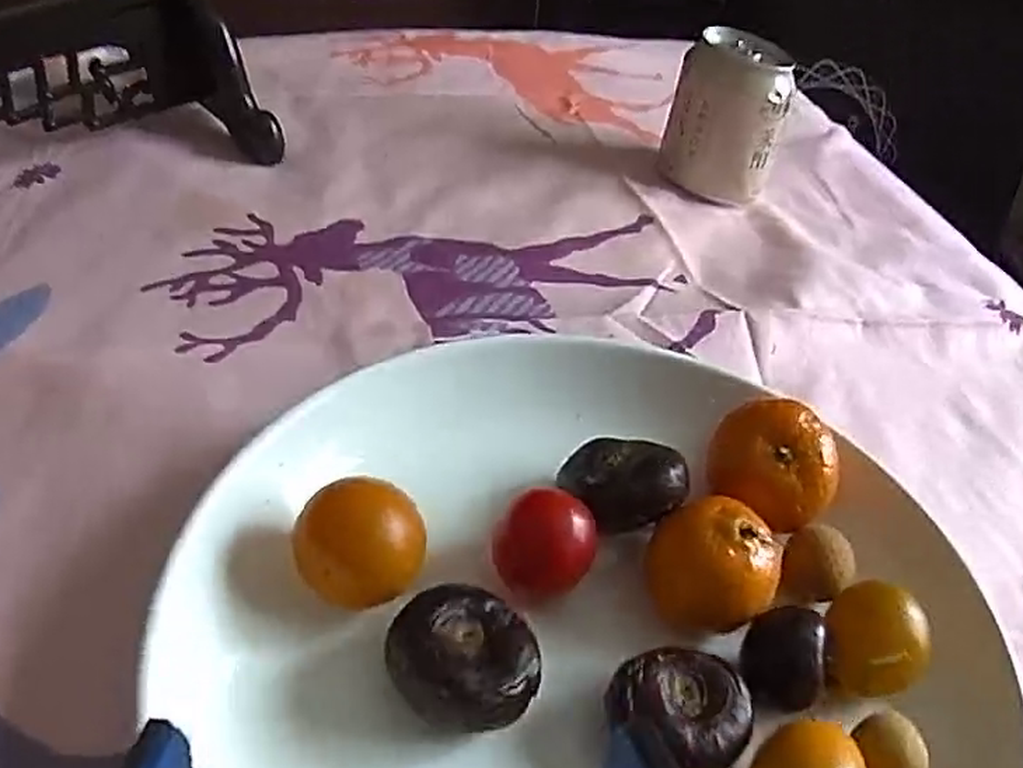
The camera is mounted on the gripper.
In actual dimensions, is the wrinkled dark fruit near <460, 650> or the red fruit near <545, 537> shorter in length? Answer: the red fruit
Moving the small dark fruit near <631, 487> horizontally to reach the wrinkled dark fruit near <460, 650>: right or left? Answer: left
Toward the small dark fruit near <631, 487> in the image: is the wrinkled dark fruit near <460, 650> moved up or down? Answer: up
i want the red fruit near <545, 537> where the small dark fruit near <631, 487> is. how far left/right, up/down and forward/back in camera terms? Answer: right 2.9 centimeters, up 1.5 centimeters, forward 1.2 centimeters
